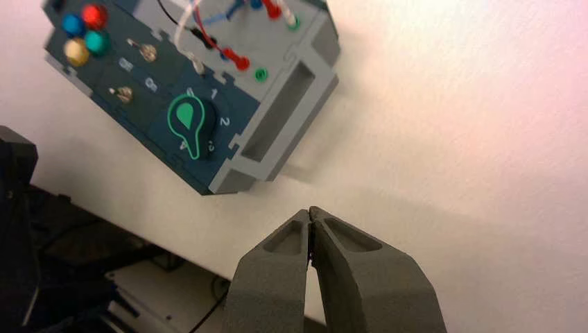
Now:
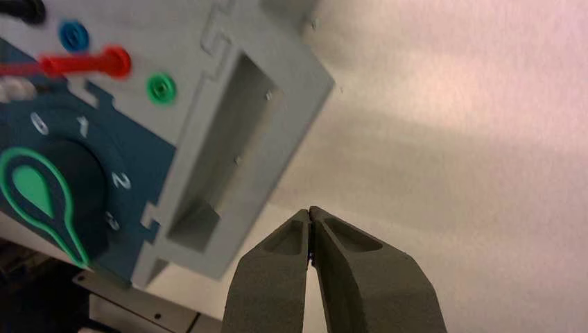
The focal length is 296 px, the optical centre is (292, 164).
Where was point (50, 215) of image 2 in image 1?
[189, 128]
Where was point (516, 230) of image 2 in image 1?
[449, 196]
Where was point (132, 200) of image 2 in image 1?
[227, 133]
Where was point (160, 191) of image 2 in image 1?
[244, 127]
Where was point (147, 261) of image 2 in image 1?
[224, 171]
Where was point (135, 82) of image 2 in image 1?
[249, 71]
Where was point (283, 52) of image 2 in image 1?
[319, 61]
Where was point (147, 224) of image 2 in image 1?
[231, 146]
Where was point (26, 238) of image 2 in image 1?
[106, 205]
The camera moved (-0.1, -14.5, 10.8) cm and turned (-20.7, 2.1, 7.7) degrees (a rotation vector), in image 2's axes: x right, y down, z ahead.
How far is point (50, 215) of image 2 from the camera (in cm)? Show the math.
Match in image 1: (189, 128)
Lens distortion: small
Corrected for the turn = (189, 128) rotated by (20.7, -2.1, -7.7) degrees = (152, 26)
Shift in y = 26 - 215 = -189 px
Pixels from centre = 26 - 164 = -138 px
Depth = (focal length × move down - pixels from centre × move ahead) / shift = (296 × (-14.5) - (-138) × 10.8) / (-189) = (-4292 - (-1490.4)) / (-189) = -2801.6 / (-189) = 14.8 cm
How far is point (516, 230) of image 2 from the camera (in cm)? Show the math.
Match in image 1: (449, 196)
Lens distortion: small
Corrected for the turn = (449, 196) rotated by (20.7, -2.1, -7.7) degrees = (437, 66)
Shift in y = 66 - 230 = -164 px
Pixels from centre = 66 - 164 = -98 px
Depth = (focal length × move down - pixels from centre × move ahead) / shift = (296 × (-14.5) - (-98) × 10.8) / (-164) = (-4292 - (-1058.4)) / (-164) = -3233.6 / (-164) = 19.7 cm
